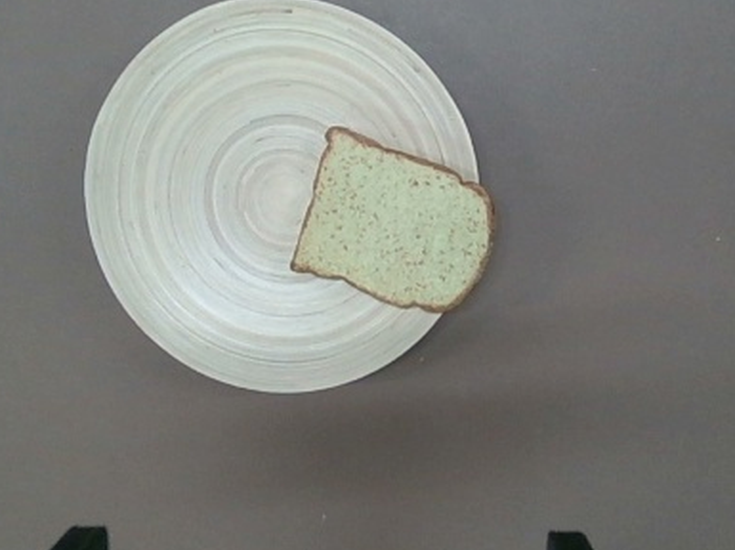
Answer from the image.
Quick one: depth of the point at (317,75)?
About 21.7 inches.
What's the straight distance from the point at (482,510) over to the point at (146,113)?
About 16.7 inches.
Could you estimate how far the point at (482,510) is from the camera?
About 24.8 inches.
